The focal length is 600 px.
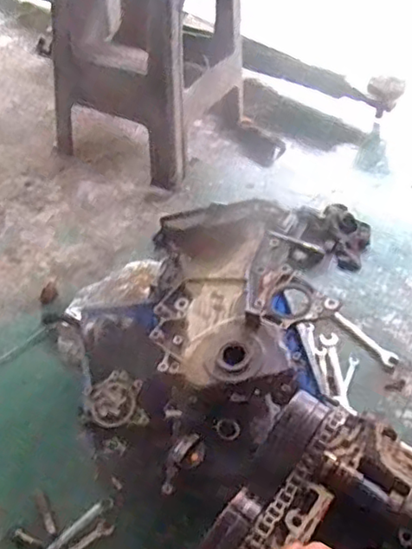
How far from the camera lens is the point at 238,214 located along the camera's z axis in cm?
117.0

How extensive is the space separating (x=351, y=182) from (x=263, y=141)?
28.1 centimetres

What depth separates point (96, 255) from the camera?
1.485m

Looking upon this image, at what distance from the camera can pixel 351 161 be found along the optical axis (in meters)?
1.718

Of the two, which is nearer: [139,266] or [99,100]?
[139,266]

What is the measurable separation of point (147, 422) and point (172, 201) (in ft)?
2.323

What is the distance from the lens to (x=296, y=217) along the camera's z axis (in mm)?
1500

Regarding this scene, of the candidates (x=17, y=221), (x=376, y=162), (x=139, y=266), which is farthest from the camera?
(x=376, y=162)

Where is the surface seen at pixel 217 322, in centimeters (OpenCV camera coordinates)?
(2.0, 8.2, 104.1)

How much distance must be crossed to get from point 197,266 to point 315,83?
0.972 m

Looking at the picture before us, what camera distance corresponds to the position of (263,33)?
1841mm

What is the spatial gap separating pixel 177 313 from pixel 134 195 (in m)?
0.593

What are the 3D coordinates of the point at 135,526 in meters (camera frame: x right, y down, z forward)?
(-0.112, 0.397, 0.967)

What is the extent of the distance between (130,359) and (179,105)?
720 millimetres

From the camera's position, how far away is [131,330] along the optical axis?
1.096 meters

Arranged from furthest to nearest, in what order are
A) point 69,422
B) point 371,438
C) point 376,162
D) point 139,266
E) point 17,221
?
point 376,162, point 17,221, point 139,266, point 69,422, point 371,438

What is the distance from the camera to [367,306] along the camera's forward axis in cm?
135.2

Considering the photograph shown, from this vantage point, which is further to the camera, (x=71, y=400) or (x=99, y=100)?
(x=99, y=100)

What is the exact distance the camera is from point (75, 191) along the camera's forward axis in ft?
5.276

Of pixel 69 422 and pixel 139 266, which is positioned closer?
pixel 69 422

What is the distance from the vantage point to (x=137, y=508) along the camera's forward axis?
98.1cm

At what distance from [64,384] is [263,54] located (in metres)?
1.196

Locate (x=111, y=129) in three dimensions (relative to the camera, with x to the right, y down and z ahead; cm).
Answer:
(-28.6, -43.8, 178.5)
